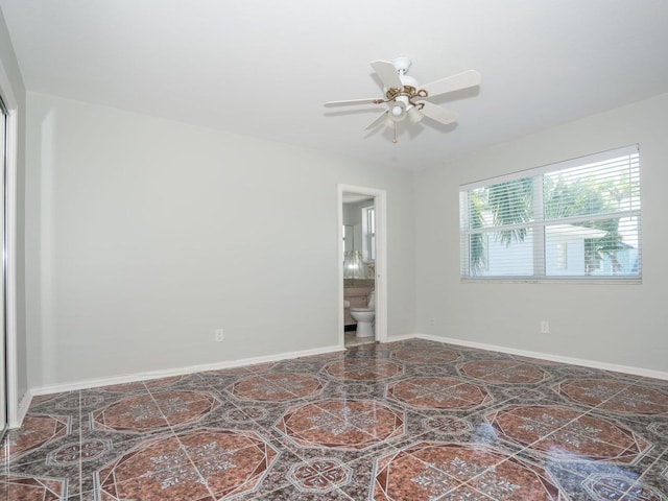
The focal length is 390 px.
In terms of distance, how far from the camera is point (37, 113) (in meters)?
3.12

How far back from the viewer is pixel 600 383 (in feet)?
10.6

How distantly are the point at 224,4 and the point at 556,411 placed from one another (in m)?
3.24

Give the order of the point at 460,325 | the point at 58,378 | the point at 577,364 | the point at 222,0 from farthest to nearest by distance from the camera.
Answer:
the point at 460,325 → the point at 577,364 → the point at 58,378 → the point at 222,0

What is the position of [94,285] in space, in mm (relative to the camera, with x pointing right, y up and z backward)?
(-2026, -296, -3303)

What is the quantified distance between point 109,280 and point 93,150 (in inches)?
44.0

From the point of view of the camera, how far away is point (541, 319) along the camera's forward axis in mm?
4188

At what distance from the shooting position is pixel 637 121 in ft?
11.5

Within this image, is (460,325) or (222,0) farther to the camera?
(460,325)

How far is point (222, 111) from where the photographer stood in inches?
139

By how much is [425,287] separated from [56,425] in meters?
4.32

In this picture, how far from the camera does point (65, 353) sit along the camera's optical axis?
3160 mm

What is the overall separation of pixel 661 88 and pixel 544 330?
2.42 meters

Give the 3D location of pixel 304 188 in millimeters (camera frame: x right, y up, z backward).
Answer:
(-346, 723, -4543)

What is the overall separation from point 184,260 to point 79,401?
4.60ft

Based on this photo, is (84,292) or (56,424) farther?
(84,292)

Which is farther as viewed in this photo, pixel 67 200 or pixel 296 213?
pixel 296 213

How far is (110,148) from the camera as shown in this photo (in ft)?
11.2

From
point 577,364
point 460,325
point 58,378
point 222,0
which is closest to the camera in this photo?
point 222,0

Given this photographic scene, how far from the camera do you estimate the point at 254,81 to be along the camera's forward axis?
3.01 meters

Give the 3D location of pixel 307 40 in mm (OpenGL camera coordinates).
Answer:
(-169, 1335, -2479)

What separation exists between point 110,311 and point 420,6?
3277 mm

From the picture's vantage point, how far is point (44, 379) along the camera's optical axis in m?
3.07
